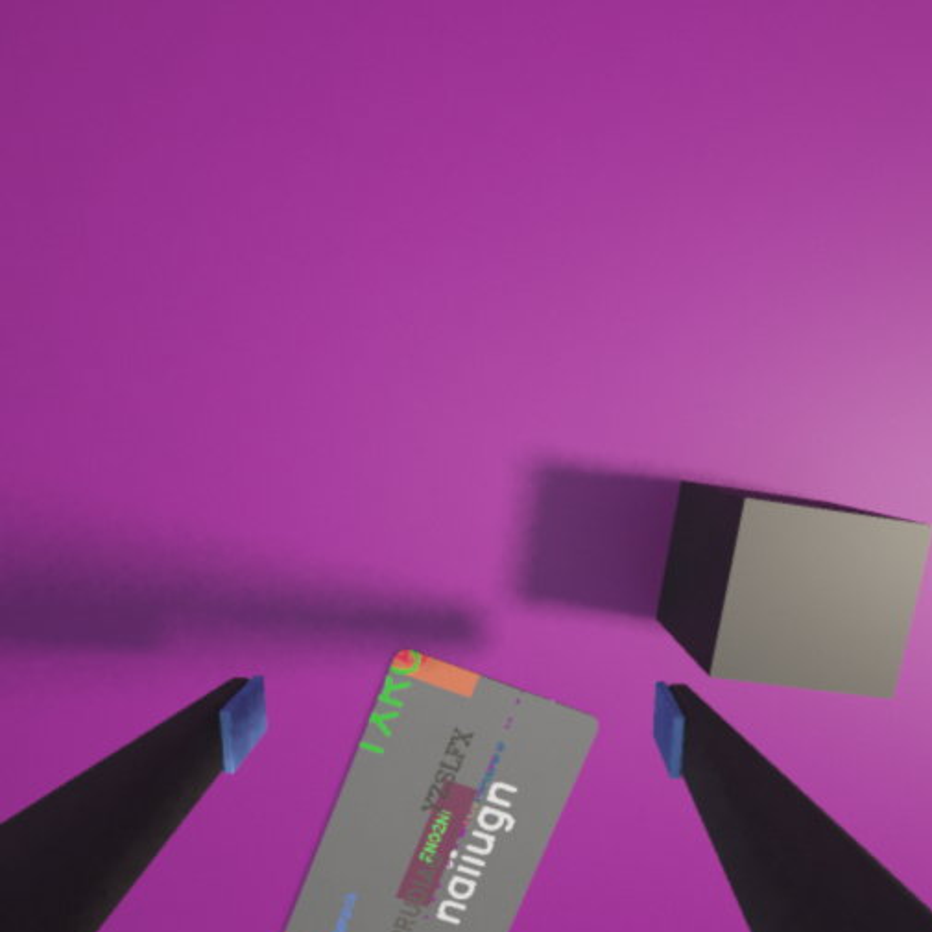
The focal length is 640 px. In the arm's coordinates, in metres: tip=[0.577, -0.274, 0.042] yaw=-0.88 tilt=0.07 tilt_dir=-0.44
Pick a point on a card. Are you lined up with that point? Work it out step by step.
Card: at (438, 827)
Where the gripper would land: (462, 644)
Error right in the picture ≈ -0.005 m
Error up in the picture ≈ -0.047 m
Picture right, in the arm's axes = (cos(yaw), sin(yaw)) = (cos(-0.88), sin(-0.88)) = (0.637, -0.771)
Picture up, in the arm's axes = (-sin(yaw), cos(yaw)) = (0.771, 0.637)
Move = error right × picture right + error up × picture up = -0.005 × (0.637, -0.771) + (-0.047) × (0.771, 0.637) = (-0.039, -0.026) m
Target = tip + move = (0.577, -0.274) + (-0.039, -0.026) = (0.538, -0.300) m
Distance to move = √((-0.039)² + (-0.026)²) = 0.047 m
Lined up (within 0.02 m)? 0.047 ≥ 0.02, so no
